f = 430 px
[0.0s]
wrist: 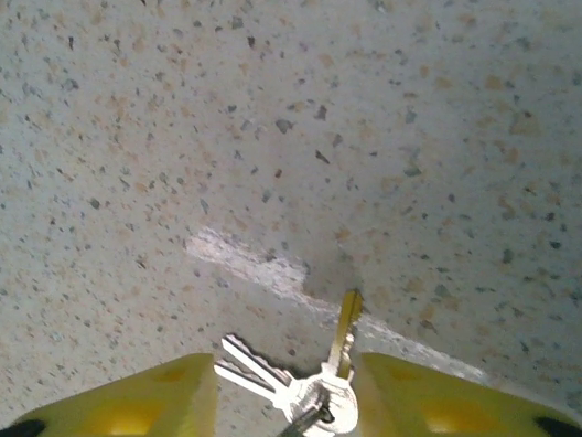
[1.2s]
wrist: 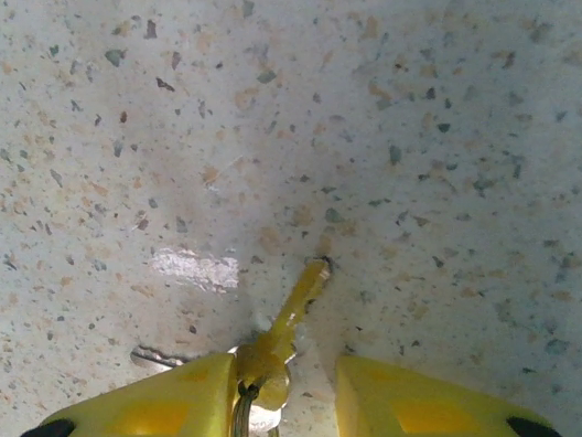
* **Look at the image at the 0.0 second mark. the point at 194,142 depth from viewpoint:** 5in
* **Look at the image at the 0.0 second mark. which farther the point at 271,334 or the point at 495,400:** The point at 271,334
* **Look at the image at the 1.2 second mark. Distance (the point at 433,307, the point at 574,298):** 1in
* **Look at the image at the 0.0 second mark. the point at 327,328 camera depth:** 4in
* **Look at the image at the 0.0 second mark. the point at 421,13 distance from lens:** 3in
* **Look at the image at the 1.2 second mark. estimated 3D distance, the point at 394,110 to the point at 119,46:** 2in
